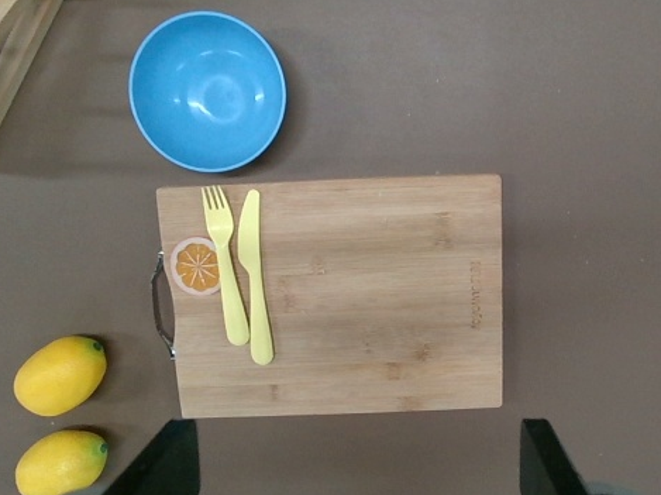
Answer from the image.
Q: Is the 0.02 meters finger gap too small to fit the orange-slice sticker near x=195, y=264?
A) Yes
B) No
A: A
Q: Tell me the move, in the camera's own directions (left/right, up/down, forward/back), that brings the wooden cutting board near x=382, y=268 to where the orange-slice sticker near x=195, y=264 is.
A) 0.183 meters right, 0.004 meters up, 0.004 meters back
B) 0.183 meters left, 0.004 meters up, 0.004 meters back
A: B
